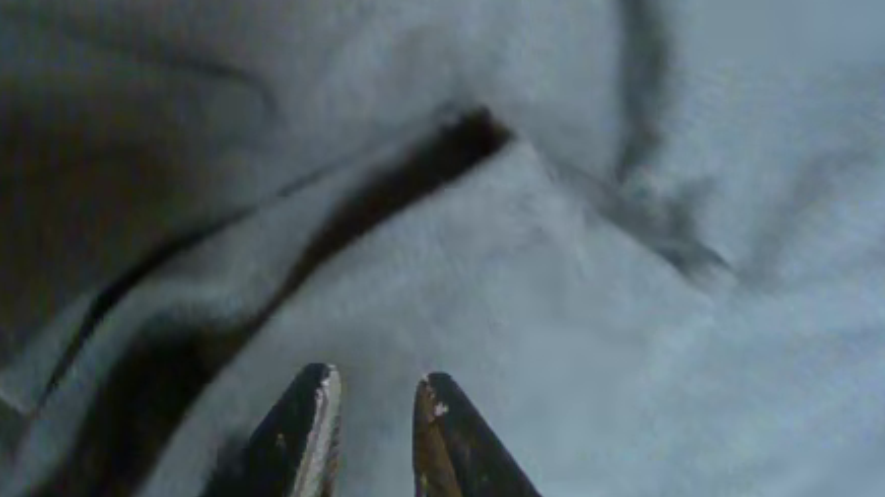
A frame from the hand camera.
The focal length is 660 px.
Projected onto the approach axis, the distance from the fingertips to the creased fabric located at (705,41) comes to 100 millimeters.
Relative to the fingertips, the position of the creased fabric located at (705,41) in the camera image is higher.
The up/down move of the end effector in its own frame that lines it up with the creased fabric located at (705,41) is 26 millimeters up.
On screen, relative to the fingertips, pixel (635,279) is higher.
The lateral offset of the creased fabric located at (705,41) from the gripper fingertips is 85 millimeters to the right.
